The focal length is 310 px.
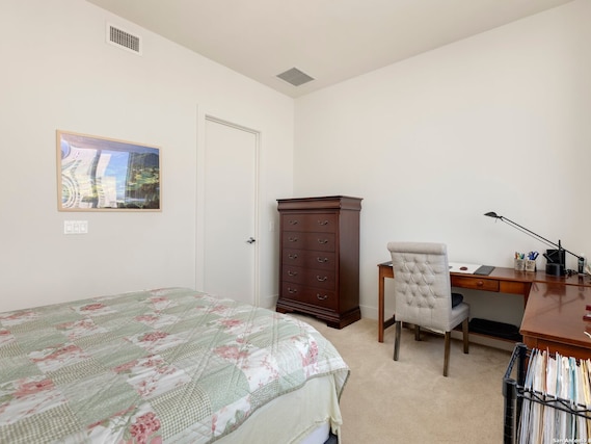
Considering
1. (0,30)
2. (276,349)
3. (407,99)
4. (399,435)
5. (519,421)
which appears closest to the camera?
(519,421)

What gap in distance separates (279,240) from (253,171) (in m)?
0.98

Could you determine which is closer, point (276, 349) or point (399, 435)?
point (276, 349)

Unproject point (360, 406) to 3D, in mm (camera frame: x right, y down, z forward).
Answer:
(425, 1186, 1985)

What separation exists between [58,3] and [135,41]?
0.56m

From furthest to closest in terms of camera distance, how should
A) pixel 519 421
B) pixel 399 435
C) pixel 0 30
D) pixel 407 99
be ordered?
pixel 407 99 → pixel 0 30 → pixel 399 435 → pixel 519 421

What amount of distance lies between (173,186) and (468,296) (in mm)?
3152

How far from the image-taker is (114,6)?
268cm

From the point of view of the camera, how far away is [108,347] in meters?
1.28

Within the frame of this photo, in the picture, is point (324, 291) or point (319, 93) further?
point (319, 93)

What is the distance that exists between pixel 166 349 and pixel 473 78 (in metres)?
3.41

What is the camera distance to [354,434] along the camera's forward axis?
1.73 meters

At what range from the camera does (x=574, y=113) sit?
244 centimetres

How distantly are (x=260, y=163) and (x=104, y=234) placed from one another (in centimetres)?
199

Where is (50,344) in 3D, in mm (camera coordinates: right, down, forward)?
(-1001, 502, 1319)

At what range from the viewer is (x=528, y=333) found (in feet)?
3.56

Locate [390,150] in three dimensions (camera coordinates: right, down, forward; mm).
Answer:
(1096, -829, 3536)

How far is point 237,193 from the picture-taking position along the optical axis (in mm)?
3919

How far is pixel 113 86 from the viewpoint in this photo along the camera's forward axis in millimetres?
2794

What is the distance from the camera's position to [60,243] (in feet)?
8.23

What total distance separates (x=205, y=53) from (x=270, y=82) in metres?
0.91

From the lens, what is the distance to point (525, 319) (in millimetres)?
1236

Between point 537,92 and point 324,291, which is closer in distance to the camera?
point 537,92
